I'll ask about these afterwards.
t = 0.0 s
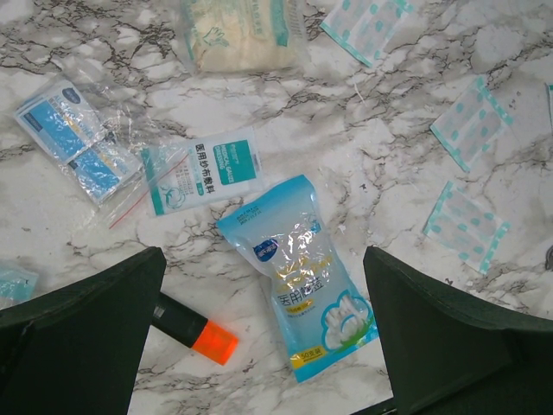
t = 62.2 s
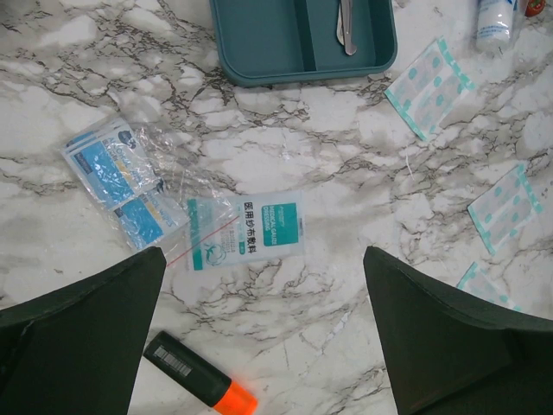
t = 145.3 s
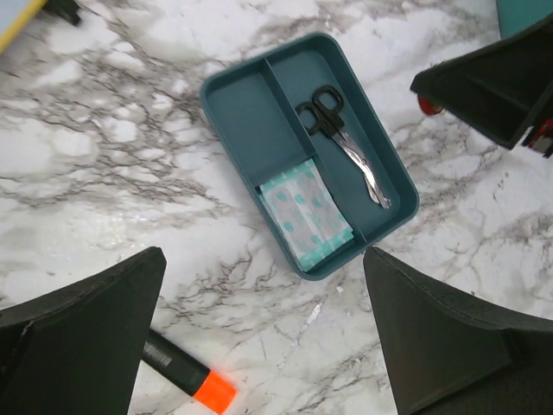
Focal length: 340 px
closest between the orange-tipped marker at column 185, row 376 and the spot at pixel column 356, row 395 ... The orange-tipped marker at column 185, row 376
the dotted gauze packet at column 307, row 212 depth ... 349 mm
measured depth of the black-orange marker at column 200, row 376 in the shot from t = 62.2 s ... 273 mm
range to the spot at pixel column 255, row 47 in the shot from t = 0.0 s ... 300 mm
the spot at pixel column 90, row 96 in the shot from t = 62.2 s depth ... 254 mm
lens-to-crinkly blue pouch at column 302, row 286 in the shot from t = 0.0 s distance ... 287 mm
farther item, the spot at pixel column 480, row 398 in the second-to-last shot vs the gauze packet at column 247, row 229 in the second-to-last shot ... The gauze packet at column 247, row 229 in the second-to-last shot
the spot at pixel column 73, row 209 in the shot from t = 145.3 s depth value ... 297 mm
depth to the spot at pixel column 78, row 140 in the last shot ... 302 mm
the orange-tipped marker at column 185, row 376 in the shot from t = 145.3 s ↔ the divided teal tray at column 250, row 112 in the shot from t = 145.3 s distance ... 255 mm
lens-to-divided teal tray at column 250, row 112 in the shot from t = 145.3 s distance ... 344 mm
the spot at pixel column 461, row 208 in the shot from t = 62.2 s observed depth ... 358 mm
